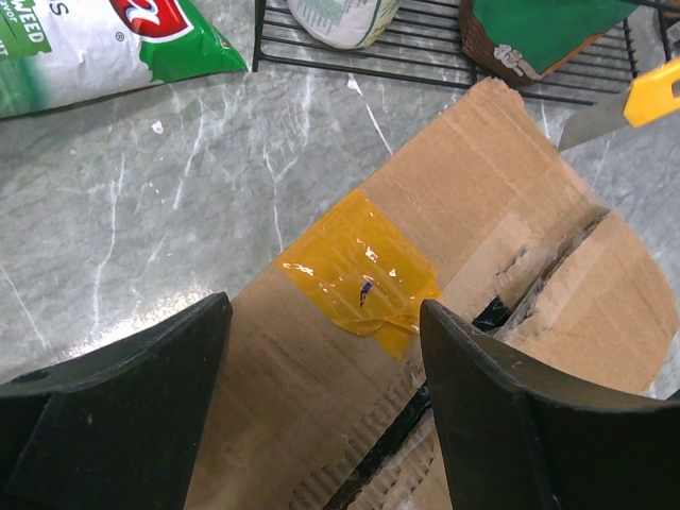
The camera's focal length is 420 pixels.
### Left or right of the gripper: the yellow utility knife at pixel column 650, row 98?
I'm going with right.

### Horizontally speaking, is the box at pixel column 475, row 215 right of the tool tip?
Yep.

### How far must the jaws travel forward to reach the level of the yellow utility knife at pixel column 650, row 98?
Around 0.088 meters forward.

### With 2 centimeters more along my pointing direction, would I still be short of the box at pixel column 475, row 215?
Yep.

